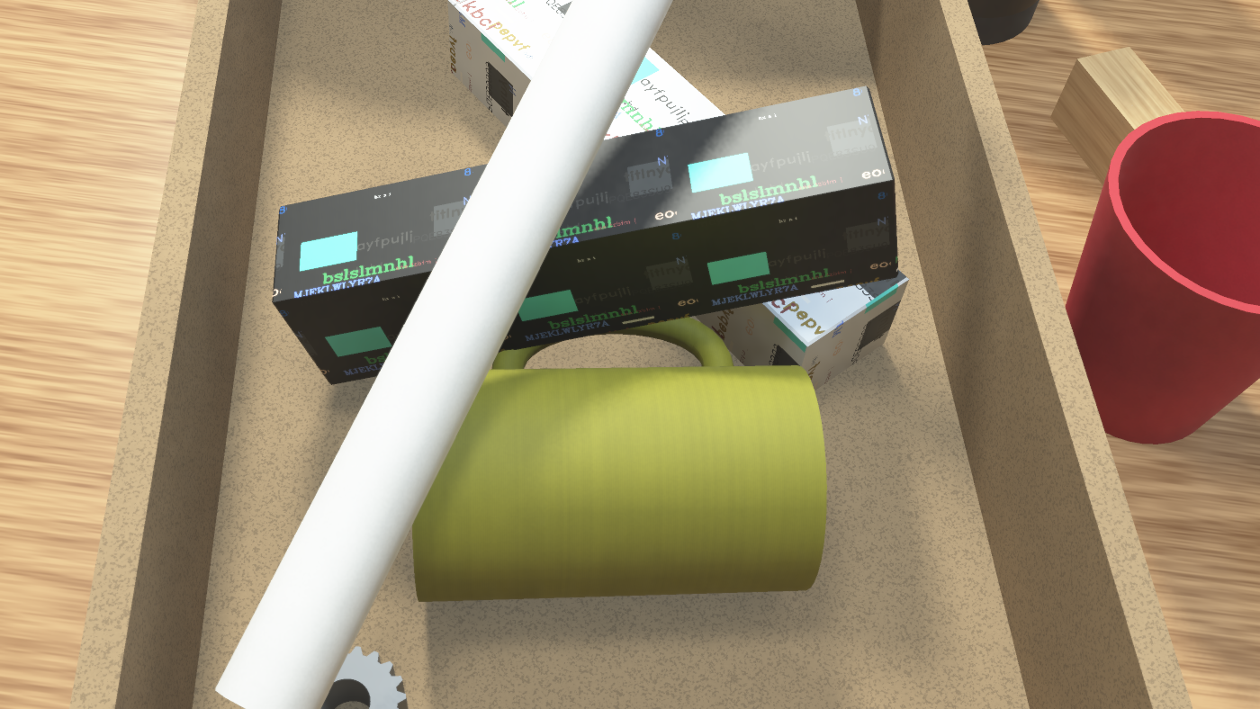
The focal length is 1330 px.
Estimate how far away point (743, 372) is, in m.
0.38
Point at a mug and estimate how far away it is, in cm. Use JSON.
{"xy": [628, 480], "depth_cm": 35.3}
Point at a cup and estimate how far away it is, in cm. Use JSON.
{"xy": [1153, 314], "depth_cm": 39.2}
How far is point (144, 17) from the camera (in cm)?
53.4
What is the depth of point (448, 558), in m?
0.35
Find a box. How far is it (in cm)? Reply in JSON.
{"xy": [618, 234], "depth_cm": 37.0}
